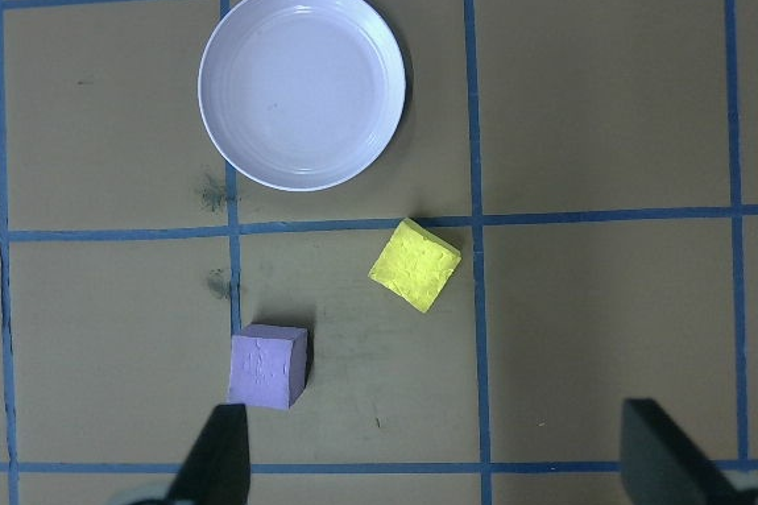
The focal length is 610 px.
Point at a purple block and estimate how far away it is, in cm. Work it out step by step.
Pixel: (268, 354)
Edges: (265, 407), (271, 326)
Span in pixels = √((271 − 265)² + (407 − 326)²) = 81 px
Actual span ≈ 7.1 cm
Depth = focal length × actual span / span in pixels = 610 × 7.1 / 81 = 53.5 cm
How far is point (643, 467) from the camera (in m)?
0.13
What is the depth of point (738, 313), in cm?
56.9
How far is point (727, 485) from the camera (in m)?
0.11
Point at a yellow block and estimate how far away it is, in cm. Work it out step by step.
Pixel: (418, 261)
Edges: (386, 246), (444, 284)
Span in pixels = √((444 − 386)² + (284 − 246)²) = 69 px
Actual span ≈ 6.1 cm
Depth = focal length × actual span / span in pixels = 610 × 6.1 / 69 = 53.9 cm
